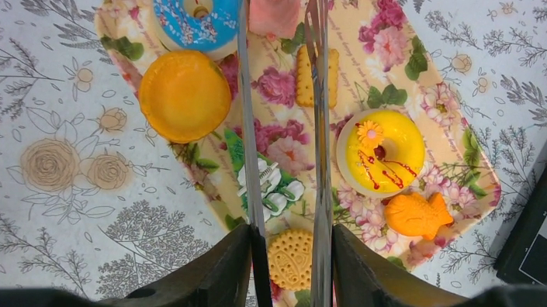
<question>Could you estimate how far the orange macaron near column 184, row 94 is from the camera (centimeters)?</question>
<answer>23.3 cm.</answer>
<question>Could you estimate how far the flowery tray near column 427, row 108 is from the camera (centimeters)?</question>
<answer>28.6 cm.</answer>
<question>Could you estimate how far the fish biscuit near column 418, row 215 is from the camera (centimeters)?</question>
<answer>26.6 cm.</answer>
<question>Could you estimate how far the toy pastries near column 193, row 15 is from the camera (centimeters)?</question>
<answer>23.2 cm.</answer>
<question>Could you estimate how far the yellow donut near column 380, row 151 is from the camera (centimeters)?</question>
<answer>24.6 cm.</answer>
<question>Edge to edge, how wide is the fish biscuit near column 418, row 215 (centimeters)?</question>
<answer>Around 3.4 cm, I'd say.</answer>
